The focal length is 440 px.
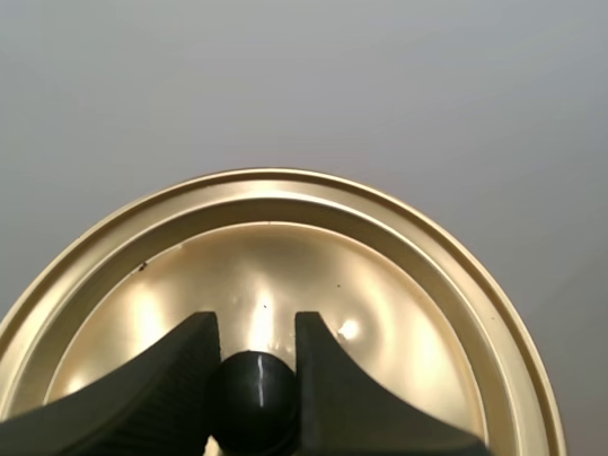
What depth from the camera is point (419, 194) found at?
1.606ft

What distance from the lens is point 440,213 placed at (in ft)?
1.63

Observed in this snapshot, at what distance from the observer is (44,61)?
43.4 centimetres

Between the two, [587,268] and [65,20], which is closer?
[65,20]

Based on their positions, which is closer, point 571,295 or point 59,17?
point 59,17

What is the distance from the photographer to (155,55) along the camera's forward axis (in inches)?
17.24

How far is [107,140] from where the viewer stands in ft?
1.51

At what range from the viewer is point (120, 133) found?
1.502ft

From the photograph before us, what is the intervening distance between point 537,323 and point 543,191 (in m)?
0.17

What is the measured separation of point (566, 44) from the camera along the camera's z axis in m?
0.46

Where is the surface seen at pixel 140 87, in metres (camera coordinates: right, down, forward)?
(-0.168, -0.144, 0.446)

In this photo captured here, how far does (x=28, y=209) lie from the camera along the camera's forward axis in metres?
0.47

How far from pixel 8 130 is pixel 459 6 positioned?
0.48m

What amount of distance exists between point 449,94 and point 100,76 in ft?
1.19

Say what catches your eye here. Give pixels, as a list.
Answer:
- lid (386, 289)

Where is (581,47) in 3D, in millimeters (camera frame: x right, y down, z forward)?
(297, -193, 460)

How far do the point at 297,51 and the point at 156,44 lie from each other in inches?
5.59
